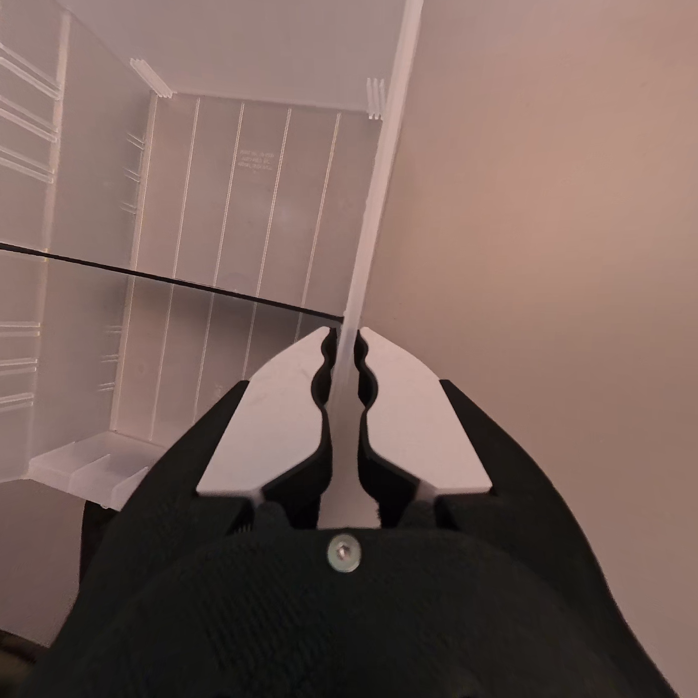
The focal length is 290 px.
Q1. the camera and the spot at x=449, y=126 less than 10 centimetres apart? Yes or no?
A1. No.

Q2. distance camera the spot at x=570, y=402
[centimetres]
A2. ~18.1 centimetres.

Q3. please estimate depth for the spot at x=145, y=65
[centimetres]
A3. ~19.2 centimetres.

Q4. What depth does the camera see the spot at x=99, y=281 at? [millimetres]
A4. ~209 millimetres.

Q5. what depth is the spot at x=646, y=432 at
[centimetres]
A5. ~17.5 centimetres.

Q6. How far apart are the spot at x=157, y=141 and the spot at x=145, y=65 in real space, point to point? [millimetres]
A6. ~42 millimetres.

